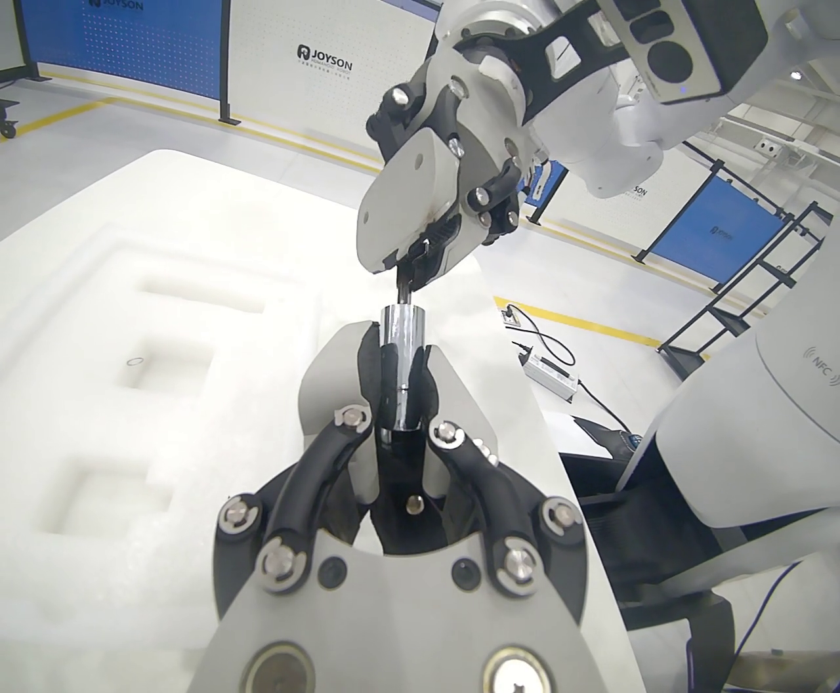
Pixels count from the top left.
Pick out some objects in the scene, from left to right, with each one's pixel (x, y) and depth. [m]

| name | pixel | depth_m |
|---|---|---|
| white foam tray | [146, 385] | 0.205 |
| white partition panel | [310, 67] | 2.186 |
| white power strip | [564, 383] | 1.344 |
| white partition panel | [634, 218] | 3.199 |
| black metal shelf | [682, 361] | 2.002 |
| blue partition panel | [722, 230] | 3.176 |

